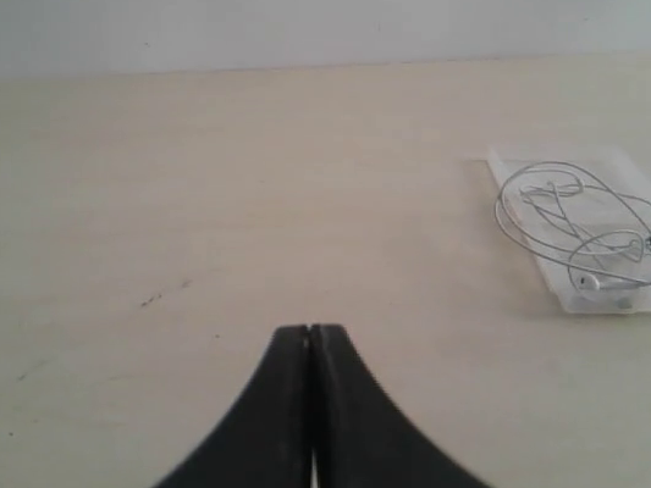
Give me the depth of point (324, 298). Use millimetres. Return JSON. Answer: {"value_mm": 381}
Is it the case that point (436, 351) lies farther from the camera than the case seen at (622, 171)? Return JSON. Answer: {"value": false}
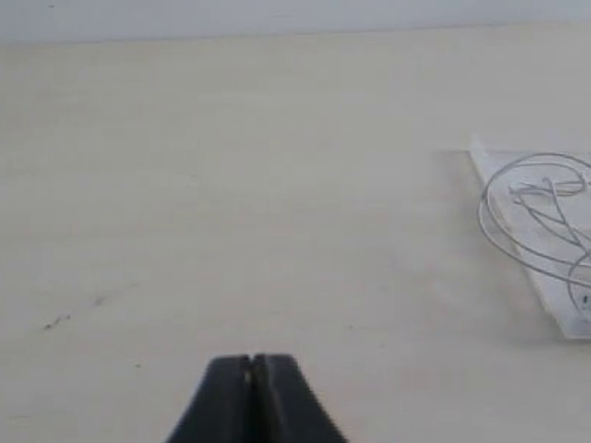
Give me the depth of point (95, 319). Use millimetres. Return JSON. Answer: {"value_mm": 370}
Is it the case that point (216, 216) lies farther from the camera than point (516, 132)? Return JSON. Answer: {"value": false}
